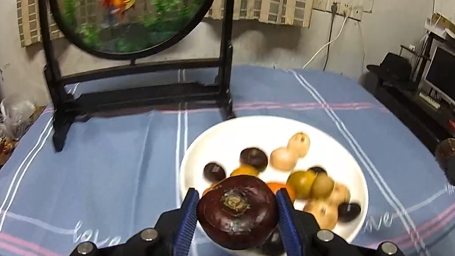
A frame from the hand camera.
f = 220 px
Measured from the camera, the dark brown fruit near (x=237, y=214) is 10.4 centimeters away.
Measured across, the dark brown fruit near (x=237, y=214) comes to 4.0 centimeters.
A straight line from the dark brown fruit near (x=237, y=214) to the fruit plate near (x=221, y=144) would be 23.8 centimeters long.
